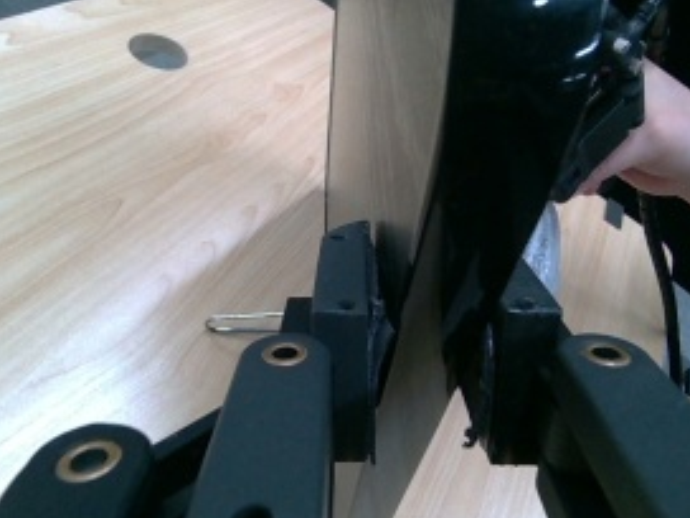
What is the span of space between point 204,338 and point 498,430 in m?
0.27

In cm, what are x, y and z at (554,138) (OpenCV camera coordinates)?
(2.4, -1.4, 6.3)

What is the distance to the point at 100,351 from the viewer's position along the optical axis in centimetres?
29.9

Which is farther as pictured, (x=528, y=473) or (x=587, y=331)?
(x=587, y=331)

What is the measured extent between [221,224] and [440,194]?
0.33 meters

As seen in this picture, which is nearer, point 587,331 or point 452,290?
point 452,290

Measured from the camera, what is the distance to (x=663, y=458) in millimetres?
55

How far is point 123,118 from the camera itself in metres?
0.41

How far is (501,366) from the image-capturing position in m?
0.08

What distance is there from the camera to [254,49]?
533mm

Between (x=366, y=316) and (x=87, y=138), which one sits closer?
(x=366, y=316)

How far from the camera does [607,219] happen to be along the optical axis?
1.929ft

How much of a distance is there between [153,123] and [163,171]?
0.05 metres

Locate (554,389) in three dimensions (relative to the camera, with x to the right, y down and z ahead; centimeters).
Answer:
(2.9, 1.8, 7.5)

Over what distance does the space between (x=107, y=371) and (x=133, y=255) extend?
0.08 m

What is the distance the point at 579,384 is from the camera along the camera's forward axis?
0.07 m

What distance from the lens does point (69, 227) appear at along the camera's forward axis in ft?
1.11
